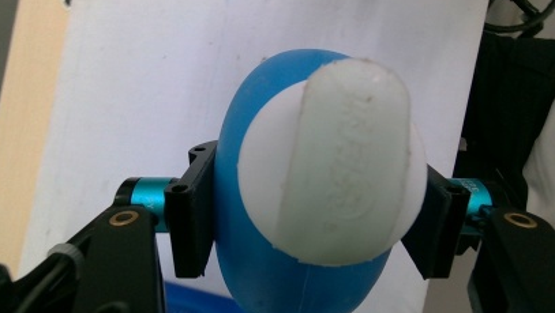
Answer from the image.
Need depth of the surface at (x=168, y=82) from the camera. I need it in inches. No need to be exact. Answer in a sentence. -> Measured from the camera, the surface at (x=168, y=82) is 15 inches away.
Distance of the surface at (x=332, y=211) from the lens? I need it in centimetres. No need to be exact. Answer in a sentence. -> The distance between the lens and the surface at (x=332, y=211) is 6 centimetres.
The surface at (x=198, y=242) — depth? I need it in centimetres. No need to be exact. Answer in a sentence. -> In camera coordinates, the surface at (x=198, y=242) has a depth of 8 centimetres.
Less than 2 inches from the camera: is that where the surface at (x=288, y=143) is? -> no
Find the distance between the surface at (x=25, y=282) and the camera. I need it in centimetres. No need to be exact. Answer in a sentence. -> The distance between the lens and the surface at (x=25, y=282) is 6 centimetres.
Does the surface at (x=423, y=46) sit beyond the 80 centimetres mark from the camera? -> no
